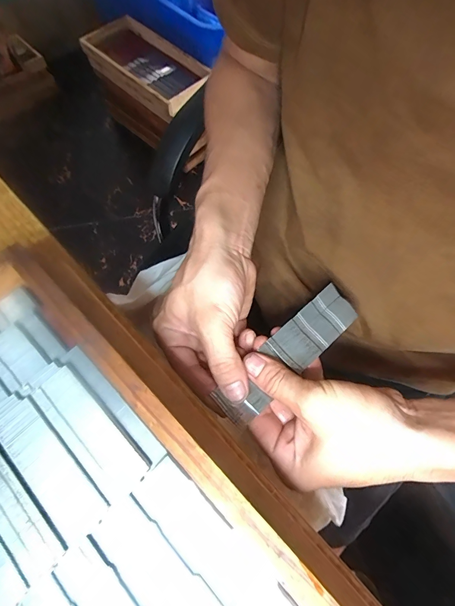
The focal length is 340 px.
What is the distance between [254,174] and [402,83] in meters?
0.14

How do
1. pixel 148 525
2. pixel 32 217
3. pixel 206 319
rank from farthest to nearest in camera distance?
1. pixel 32 217
2. pixel 206 319
3. pixel 148 525

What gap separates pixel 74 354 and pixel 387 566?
1.13 meters

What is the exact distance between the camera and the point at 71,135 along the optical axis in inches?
53.95

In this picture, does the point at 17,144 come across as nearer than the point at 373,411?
No

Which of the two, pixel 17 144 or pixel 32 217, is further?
pixel 17 144

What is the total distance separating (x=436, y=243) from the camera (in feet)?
0.88

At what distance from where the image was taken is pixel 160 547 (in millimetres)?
166

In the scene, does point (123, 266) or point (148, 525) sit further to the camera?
point (123, 266)

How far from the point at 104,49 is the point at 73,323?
1.33 meters

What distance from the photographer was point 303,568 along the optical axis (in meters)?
0.14

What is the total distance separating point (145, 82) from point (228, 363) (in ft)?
3.88

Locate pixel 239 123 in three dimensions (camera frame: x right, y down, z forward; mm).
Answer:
(11, -168, 320)

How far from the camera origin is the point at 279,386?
0.24m

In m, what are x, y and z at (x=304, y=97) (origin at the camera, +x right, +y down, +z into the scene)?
(0.061, -0.163, 0.271)

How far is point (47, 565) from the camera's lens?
162 mm

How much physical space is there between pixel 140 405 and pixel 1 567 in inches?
3.86

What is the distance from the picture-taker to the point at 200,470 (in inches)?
6.25

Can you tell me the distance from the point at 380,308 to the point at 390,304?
1.0cm

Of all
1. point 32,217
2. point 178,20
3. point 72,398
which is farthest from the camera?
point 178,20

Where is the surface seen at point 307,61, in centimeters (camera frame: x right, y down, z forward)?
(5.7, -17.4, 24.6)

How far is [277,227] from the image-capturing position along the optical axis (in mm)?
416

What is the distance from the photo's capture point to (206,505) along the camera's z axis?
0.17 meters
